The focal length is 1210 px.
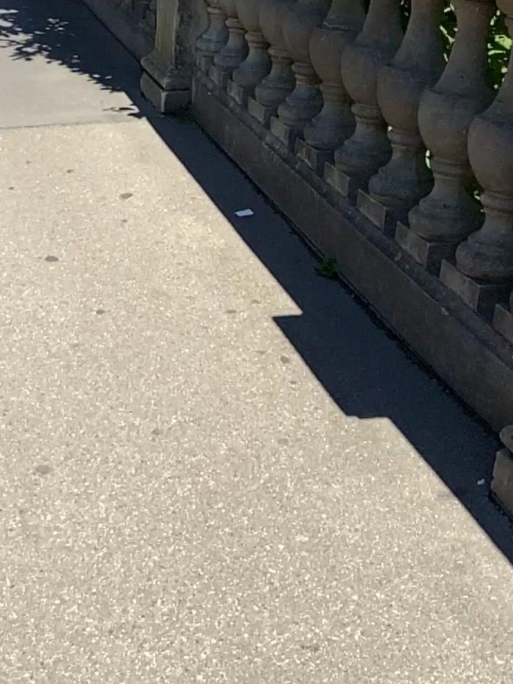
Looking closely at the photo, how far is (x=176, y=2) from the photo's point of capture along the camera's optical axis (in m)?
4.67

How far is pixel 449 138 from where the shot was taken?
292 cm

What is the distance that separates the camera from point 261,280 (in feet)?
10.9

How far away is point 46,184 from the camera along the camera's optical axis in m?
3.88

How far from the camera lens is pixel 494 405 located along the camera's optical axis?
2.44m

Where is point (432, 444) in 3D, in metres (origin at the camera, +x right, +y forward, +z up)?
(0.36, 2.53, -0.21)

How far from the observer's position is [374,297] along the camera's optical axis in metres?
3.13

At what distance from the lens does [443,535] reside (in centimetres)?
225

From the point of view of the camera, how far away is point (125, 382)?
2.74 metres

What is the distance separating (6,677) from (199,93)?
304 cm

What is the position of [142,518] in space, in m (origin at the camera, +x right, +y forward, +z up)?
(-0.21, 2.25, -0.33)

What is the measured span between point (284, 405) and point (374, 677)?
0.87 m

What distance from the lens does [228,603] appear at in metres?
2.03

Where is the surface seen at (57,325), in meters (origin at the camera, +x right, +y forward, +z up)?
(-0.50, 2.99, 0.04)
